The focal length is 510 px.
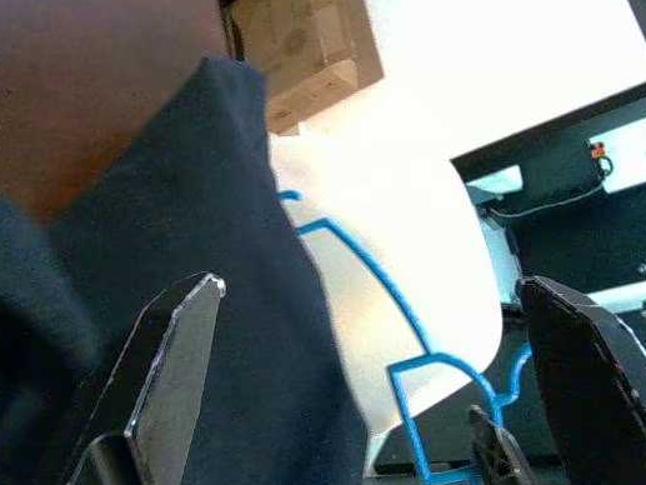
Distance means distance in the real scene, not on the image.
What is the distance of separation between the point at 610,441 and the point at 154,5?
349 mm

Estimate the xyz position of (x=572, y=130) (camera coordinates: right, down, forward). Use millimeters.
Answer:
(531, -238, 1061)

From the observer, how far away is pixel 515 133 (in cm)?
110.2

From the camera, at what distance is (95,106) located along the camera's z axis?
26.1 centimetres

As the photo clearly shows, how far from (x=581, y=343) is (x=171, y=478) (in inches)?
2.74

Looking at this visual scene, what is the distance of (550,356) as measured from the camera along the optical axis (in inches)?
3.77

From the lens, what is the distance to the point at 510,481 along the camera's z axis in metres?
0.272

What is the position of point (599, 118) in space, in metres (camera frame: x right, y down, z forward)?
(0.568, -0.256, 1.024)

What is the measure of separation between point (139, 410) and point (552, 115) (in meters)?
1.158

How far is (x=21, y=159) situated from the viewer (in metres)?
0.216

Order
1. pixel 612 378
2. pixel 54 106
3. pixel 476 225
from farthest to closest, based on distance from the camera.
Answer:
pixel 476 225 > pixel 54 106 > pixel 612 378

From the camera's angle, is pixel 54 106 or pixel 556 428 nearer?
pixel 556 428

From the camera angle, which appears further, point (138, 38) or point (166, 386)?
point (138, 38)

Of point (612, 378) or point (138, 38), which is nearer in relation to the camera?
point (612, 378)

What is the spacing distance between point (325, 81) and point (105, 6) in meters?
0.959

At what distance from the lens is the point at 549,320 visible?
0.317 feet

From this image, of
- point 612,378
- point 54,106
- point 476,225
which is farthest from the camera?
point 476,225

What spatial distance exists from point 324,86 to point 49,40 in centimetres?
102.0

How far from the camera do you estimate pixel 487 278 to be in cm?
51.9

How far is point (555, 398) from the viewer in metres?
0.093

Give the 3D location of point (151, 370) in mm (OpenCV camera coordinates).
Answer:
(-25, 19, 75)

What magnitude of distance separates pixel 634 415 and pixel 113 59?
29.7 cm

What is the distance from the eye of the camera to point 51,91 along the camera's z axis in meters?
0.244
